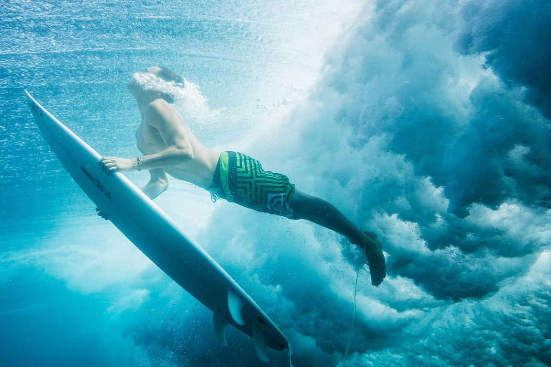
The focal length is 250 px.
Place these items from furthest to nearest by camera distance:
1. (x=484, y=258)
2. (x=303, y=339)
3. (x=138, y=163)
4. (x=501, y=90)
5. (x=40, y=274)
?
1. (x=40, y=274)
2. (x=303, y=339)
3. (x=484, y=258)
4. (x=501, y=90)
5. (x=138, y=163)

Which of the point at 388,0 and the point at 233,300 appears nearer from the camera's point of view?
the point at 233,300

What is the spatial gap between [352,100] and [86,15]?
564 cm

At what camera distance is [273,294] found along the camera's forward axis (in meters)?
8.49

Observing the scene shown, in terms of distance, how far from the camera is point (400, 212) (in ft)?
20.8

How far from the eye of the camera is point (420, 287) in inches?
284

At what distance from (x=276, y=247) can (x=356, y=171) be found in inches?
148

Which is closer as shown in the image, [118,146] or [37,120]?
[37,120]

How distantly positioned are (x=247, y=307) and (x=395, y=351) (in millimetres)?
9275

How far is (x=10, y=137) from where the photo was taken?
6.52 meters

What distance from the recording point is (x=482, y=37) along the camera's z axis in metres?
4.76

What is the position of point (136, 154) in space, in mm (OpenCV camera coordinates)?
(-5576, -1089, 9168)

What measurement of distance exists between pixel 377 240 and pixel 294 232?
199 inches

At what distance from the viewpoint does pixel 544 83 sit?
4470 mm

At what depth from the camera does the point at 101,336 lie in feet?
58.5

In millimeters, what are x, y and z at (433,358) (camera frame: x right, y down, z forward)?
(5638, 6622, 10341)

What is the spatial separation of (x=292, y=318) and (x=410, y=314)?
3422 mm

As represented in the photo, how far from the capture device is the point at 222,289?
9.11 feet

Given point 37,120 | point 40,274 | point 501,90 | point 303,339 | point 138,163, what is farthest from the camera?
point 40,274

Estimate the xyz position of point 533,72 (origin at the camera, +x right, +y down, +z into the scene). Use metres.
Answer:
(3.57, -1.56, 4.50)

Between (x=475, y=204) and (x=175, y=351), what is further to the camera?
(x=175, y=351)

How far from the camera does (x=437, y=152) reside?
5.66m

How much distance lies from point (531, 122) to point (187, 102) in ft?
22.5
